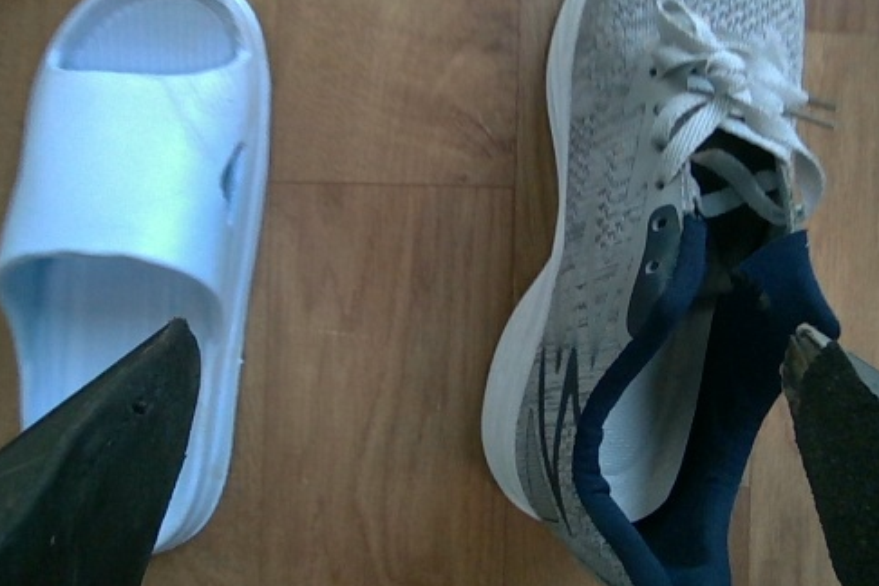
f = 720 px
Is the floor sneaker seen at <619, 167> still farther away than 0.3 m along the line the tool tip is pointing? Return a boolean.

false

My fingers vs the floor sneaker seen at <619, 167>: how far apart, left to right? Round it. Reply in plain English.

The lateral move that lines the hand up with the floor sneaker seen at <619, 167> is 6 cm to the right.

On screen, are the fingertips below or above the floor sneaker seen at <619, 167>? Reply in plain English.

In the photo, the fingertips are below the floor sneaker seen at <619, 167>.

